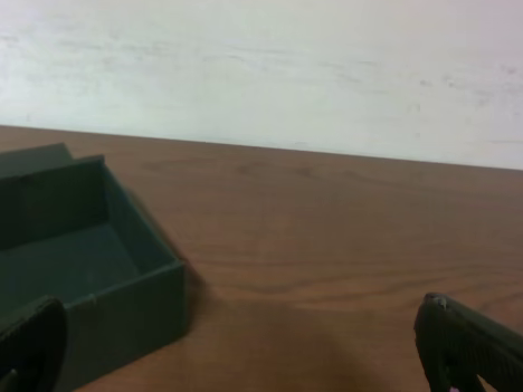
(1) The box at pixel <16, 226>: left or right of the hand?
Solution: left
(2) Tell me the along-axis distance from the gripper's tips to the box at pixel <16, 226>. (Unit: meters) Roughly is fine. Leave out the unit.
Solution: 0.23
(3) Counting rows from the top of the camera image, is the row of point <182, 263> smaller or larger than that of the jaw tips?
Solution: smaller
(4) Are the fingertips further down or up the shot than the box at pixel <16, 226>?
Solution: down
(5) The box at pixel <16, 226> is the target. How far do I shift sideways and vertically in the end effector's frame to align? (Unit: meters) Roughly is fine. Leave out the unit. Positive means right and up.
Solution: -0.21, -0.10
